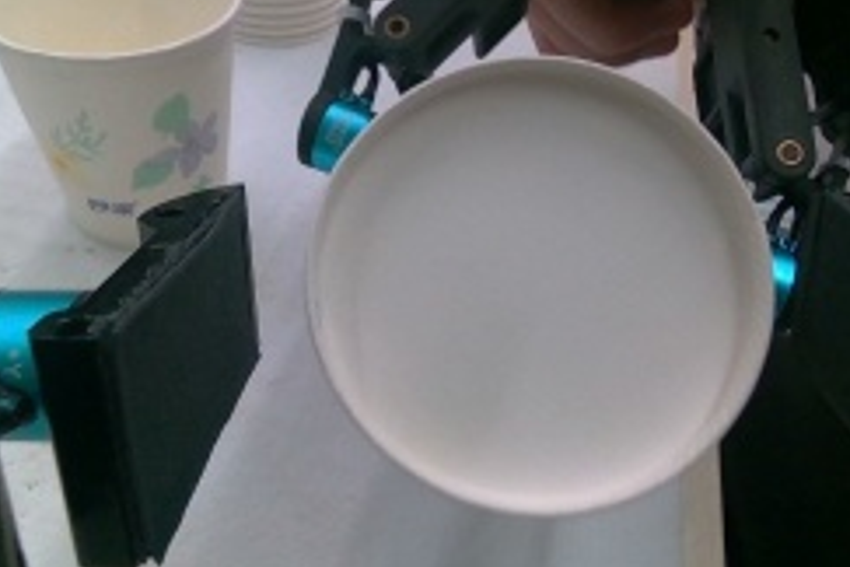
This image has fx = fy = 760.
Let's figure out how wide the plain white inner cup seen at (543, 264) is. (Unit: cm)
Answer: Approx. 6.4 cm.
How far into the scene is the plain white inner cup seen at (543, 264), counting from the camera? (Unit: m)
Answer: Approx. 0.111 m.
